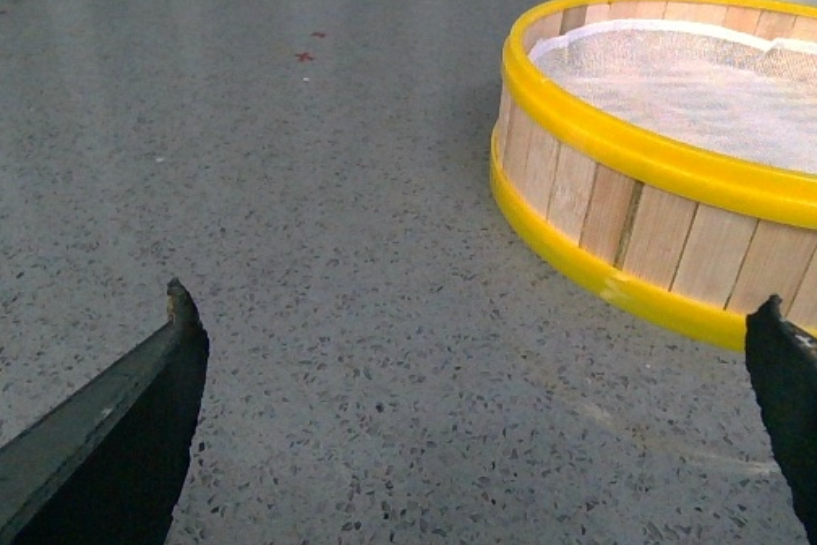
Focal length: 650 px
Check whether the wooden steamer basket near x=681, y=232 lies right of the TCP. yes
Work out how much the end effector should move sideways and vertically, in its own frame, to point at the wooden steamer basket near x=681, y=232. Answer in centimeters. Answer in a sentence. Shift 8 cm right and 4 cm down.
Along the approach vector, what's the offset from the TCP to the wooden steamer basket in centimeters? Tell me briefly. Roughly 10 cm ahead of the tips.
